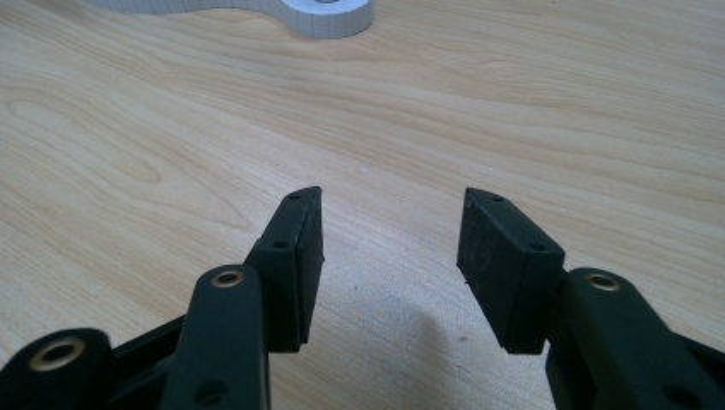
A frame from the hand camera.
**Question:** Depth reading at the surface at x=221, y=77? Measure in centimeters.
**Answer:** 20.0

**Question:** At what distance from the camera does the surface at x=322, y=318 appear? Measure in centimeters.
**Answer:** 12.1

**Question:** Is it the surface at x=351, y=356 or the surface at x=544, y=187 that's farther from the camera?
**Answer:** surface at x=544, y=187

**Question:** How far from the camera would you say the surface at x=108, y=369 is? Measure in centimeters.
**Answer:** 5.6

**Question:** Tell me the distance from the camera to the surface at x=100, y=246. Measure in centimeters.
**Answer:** 13.6

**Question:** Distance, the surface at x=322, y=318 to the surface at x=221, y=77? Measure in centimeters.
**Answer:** 14.6

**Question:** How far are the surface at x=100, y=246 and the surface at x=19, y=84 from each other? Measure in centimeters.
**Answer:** 12.8

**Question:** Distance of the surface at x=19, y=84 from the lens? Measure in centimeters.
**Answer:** 19.3

